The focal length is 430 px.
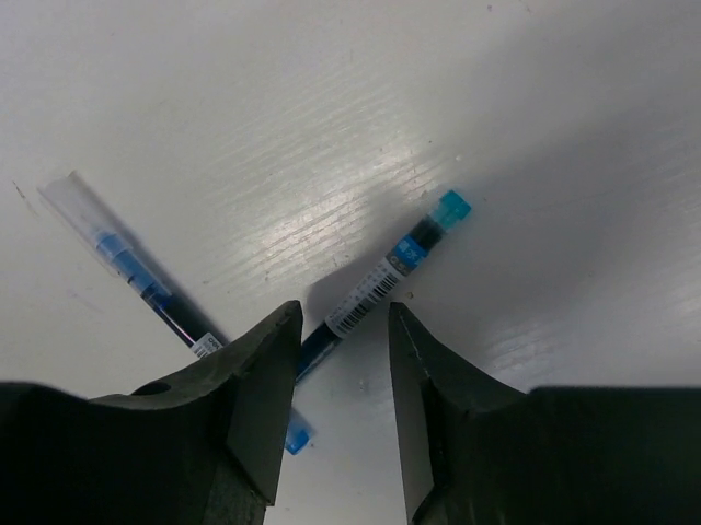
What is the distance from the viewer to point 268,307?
0.159 metres

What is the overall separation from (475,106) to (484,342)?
0.076 meters

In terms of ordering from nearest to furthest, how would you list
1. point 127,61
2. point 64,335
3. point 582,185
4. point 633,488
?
point 633,488 → point 582,185 → point 127,61 → point 64,335

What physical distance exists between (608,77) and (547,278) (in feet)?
0.198

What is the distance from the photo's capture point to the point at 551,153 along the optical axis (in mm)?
127

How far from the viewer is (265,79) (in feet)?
0.465

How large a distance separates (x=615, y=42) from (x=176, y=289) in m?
0.166

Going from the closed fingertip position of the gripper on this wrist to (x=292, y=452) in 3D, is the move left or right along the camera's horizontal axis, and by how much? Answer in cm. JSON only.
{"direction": "left", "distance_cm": 2.0}

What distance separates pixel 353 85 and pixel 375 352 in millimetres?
91

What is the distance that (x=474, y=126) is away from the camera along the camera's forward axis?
0.427 feet

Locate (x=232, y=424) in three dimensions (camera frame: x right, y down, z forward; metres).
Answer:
(-0.022, 0.028, 0.073)

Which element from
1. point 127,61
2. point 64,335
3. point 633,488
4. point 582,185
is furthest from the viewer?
point 64,335

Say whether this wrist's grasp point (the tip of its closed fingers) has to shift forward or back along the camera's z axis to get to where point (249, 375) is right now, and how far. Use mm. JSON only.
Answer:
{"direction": "back", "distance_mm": 64}

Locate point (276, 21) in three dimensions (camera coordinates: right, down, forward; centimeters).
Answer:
(-2.7, -7.7, 13.7)

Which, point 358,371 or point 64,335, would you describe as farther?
point 64,335

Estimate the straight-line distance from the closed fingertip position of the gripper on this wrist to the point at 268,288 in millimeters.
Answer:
30

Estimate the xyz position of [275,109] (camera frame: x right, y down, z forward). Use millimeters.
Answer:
(-28, -50, 143)

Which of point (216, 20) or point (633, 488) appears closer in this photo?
point (633, 488)

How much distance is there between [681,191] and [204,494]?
141 mm

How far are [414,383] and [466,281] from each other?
0.063 metres

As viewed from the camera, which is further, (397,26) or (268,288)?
(268,288)

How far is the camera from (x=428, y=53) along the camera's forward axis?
12.9 centimetres

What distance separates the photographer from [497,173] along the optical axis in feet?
0.432

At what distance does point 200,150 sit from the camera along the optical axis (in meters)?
0.152

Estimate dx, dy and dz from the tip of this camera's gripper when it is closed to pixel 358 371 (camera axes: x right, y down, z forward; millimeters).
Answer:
(5, 22, 8)

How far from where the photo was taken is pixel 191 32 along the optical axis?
14.4 centimetres

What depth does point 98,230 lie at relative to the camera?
0.169m
